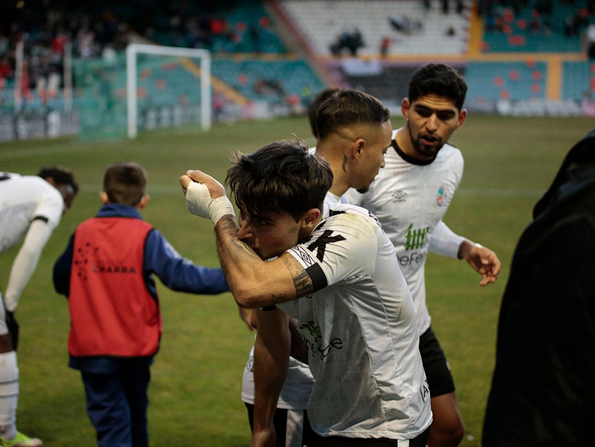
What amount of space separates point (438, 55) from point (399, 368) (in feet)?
150

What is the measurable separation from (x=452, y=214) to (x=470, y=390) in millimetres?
7583

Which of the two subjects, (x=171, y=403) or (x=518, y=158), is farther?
(x=518, y=158)

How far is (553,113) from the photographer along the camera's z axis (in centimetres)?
4065

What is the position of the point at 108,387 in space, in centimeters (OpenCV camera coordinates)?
(-101, 87, 416)

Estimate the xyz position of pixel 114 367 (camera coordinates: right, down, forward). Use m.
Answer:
(-0.98, 0.77, 4.14)

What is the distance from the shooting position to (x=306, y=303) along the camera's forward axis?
101 inches

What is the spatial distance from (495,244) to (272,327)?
849 cm

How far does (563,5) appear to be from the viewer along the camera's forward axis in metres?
47.1

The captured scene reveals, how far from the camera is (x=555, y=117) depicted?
38625mm

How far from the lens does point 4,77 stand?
82.3 feet

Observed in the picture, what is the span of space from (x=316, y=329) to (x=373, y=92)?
42992 mm

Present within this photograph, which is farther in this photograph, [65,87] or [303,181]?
[65,87]

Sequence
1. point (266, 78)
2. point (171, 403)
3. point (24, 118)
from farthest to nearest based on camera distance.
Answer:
point (266, 78), point (24, 118), point (171, 403)

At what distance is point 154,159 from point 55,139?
307 inches

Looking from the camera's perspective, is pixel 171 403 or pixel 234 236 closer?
pixel 234 236

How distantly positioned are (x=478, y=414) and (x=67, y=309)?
4739mm

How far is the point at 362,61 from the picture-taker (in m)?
45.7

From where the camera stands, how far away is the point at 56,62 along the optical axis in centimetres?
2941

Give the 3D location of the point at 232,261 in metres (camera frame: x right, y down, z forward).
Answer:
(-0.19, 0.11, 2.33)

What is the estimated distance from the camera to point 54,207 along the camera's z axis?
5.13 m

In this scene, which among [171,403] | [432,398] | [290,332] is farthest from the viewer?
[171,403]

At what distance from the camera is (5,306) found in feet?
16.3
